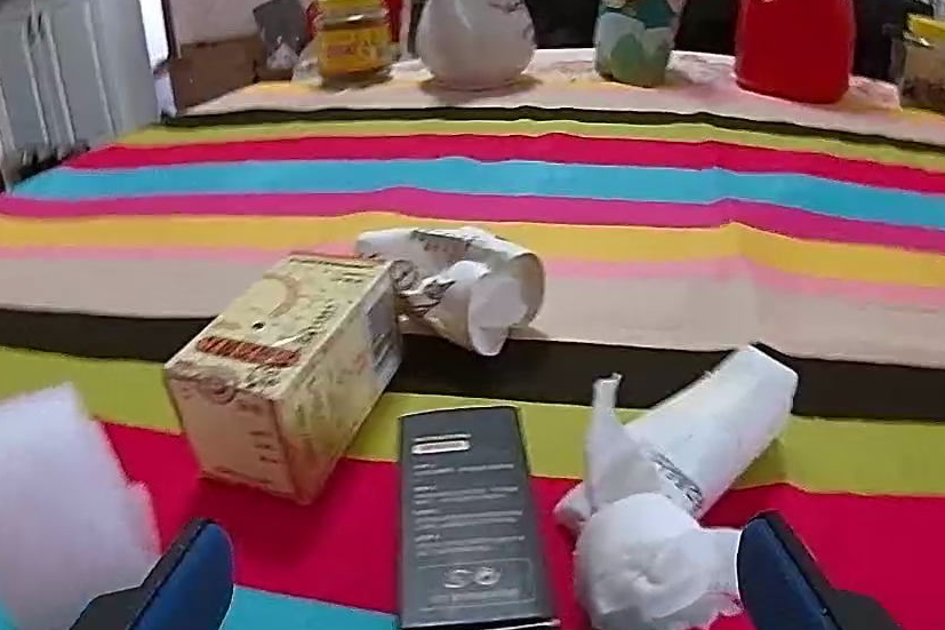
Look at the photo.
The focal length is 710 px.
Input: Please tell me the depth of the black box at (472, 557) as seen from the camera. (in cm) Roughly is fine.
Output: Approximately 17 centimeters.
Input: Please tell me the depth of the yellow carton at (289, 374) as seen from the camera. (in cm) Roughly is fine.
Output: Approximately 22 centimeters.
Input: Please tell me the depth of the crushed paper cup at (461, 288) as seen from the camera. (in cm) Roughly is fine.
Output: Approximately 29 centimeters.
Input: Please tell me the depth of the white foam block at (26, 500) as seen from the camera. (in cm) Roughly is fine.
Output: Approximately 15 centimeters.
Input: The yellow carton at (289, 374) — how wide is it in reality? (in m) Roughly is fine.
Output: Roughly 0.07 meters.
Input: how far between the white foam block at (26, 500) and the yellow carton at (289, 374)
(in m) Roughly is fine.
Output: About 0.10 meters apart.
